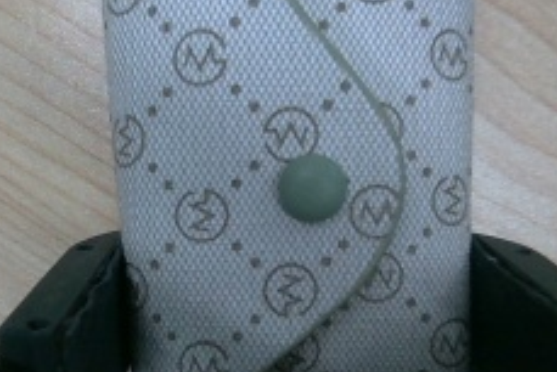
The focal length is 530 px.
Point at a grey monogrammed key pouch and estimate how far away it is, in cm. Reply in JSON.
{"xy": [288, 171], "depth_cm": 7.4}
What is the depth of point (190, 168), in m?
0.076
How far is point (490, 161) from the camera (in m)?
0.109
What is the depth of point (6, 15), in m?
0.105
